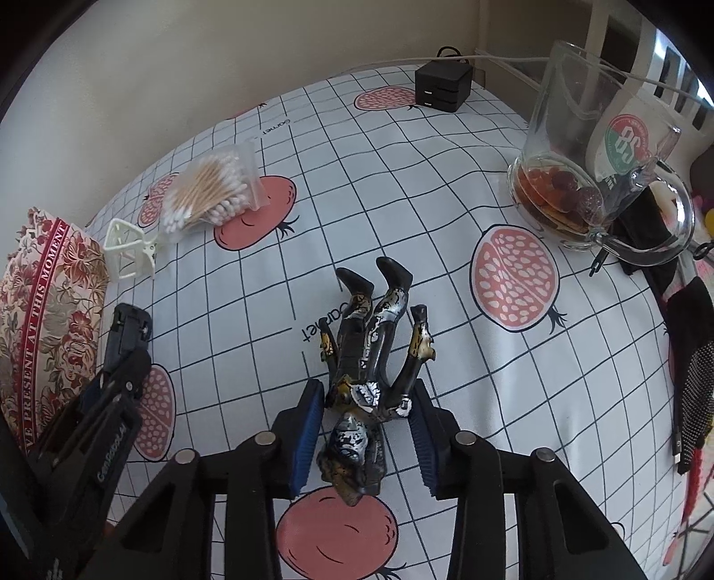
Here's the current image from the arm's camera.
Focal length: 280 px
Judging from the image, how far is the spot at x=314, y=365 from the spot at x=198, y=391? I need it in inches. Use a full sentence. The distance separating the spot at x=314, y=365 and the spot at x=198, y=391 is roughly 3.5 in.
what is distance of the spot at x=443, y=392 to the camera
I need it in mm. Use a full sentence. The spot at x=443, y=392 sits 140 mm from the camera.
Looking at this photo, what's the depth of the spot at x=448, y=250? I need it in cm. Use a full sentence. From the viewpoint of this photo, the spot at x=448, y=250 is 16.4 cm away.
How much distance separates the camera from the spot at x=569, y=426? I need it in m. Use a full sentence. The depth of the spot at x=569, y=426 is 0.121 m.
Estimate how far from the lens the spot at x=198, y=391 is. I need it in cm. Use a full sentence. Looking through the camera, the spot at x=198, y=391 is about 15.7 cm away.
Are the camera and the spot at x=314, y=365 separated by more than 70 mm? Yes.
